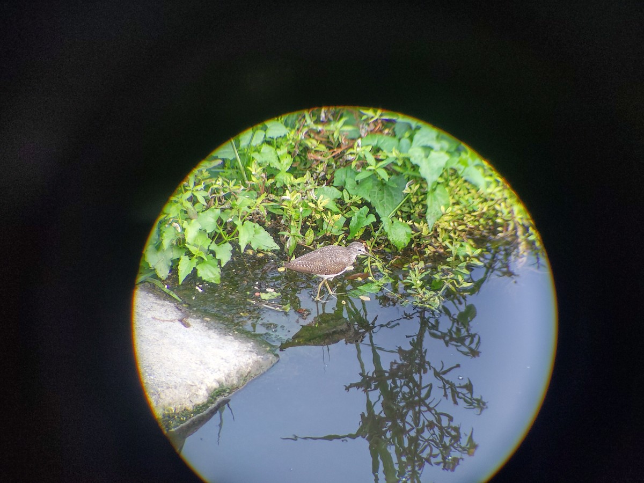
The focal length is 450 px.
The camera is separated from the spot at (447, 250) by 46.8 in.
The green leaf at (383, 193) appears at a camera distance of 42.7 in.
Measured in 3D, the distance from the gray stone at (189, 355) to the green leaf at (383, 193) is 22.9 in.
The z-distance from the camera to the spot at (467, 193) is 43.3 in.
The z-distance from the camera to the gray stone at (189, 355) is 38.5 in.
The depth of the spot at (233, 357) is 38.9 in.
